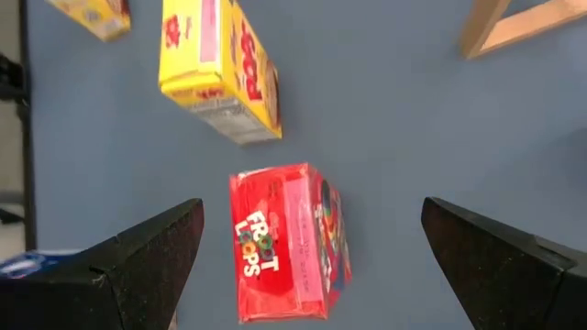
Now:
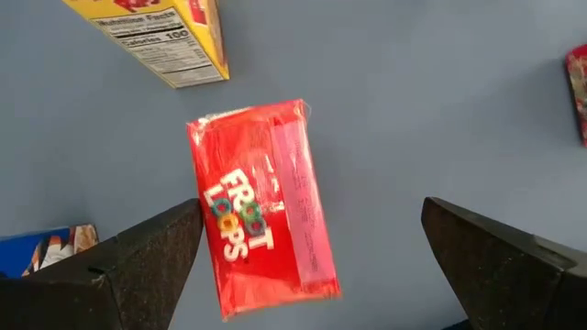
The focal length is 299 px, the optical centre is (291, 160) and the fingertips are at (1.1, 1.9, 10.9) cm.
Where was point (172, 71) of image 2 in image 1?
[237, 133]
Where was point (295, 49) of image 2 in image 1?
[341, 112]
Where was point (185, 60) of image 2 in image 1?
[246, 127]
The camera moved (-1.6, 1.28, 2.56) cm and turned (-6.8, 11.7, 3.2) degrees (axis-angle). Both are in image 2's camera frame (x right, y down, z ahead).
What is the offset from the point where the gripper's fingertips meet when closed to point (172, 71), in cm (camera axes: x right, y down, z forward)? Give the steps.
Match in image 1: (237, 133)
Lens distortion: small
With the camera's turn undone = (237, 133) rotated by (6.8, -11.7, -3.2) degrees = (166, 99)
Shift in y = 99 − 71 = 28 px
Pixels from centre = 99 − 160 = -61 px
Depth = (focal length × move down − pixels from centre × move ahead) ÷ shift = (299 × 1.28 − (-61) × 2.56) ÷ 28 = (382.72 − (-156.16)) ÷ 28 = 538.88 ÷ 28 = 19.2 cm
Right of the camera = (x − centre x) × depth ÷ focal length = (172 − 291) × 19.2 ÷ 299 = -7.6 cm
Down from the camera = (y − centre y) × depth ÷ focal length = (71 − 160) × 19.2 ÷ 299 = -5.7 cm
Offset = (right, down, depth) − fingertips = (-7.6, -5.7, 19.2) − (1.1, 1.9, 10.9) = (-8.7, -7.6, 8.3) cm
Between the fingers? no
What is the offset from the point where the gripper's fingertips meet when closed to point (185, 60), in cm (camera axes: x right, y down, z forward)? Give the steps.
Match in image 1: (246, 127)
Lens distortion: small
With the camera's turn undone = (246, 127) rotated by (6.8, -11.7, -3.2) degrees = (176, 92)
Shift in y = 92 − 60 = 32 px
Pixels from centre = 92 − 160 = -68 px
Depth = (focal length × move down − pixels from centre × move ahead) ÷ shift = (299 × 1.28 − (-68) × 2.56) ÷ 32 = (382.72 − (-174.08)) ÷ 32 = 556.8 ÷ 32 = 17.4 cm
Right of the camera = (x − centre x) × depth ÷ focal length = (185 − 291) × 17.4 ÷ 299 = -6.2 cm
Down from the camera = (y − centre y) × depth ÷ focal length = (60 − 160) × 17.4 ÷ 299 = -5.8 cm
Offset = (right, down, depth) − fingertips = (-6.2, -5.8, 17.4) − (1.1, 1.9, 10.9) = (-7.3, -7.7, 6.5) cm
Between the fingers? no
